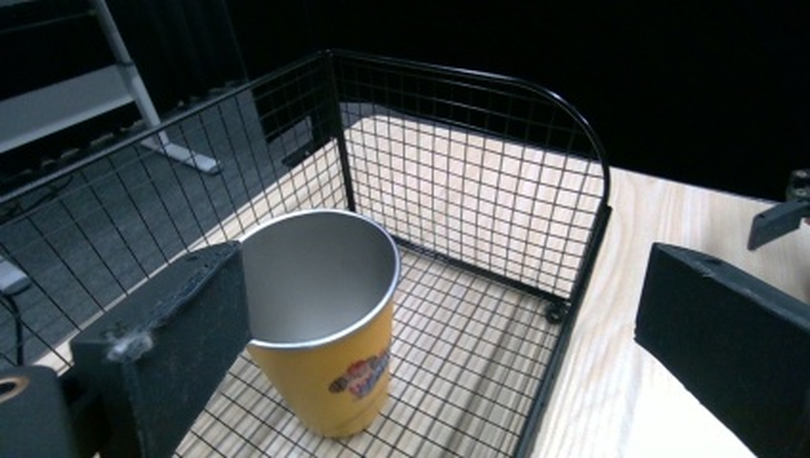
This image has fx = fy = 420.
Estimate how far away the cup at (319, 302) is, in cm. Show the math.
Real span ≈ 12.4 cm
Edge pixels: (319, 210), (319, 434)
Span in the image = 434 − 210 = 224 px
Distance = focal length × real span ÷ span in the image = 420 × 12.4 ÷ 224 = 23.2 cm
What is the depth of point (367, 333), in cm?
17.0
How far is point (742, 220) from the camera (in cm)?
38.1
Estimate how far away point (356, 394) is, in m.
0.204
